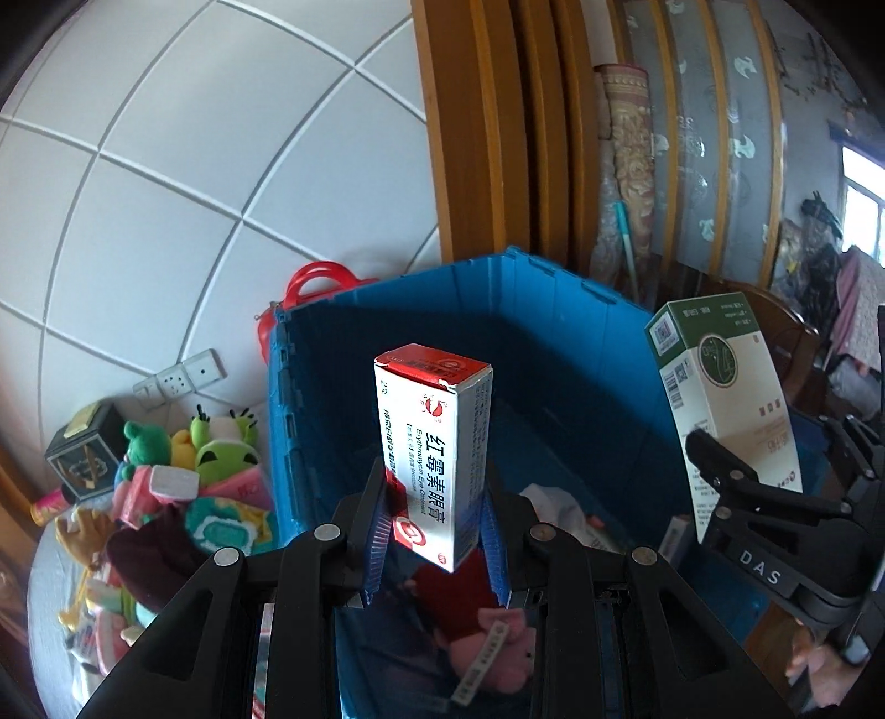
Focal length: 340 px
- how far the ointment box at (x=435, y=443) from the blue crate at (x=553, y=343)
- 45.4 cm
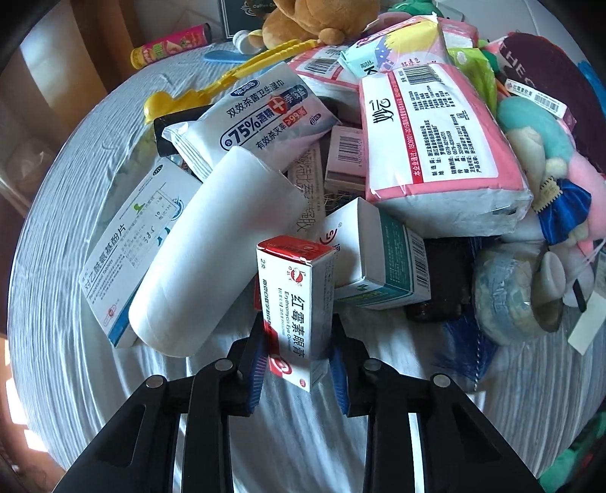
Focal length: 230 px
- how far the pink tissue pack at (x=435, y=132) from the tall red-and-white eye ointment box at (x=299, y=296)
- 9.3 cm
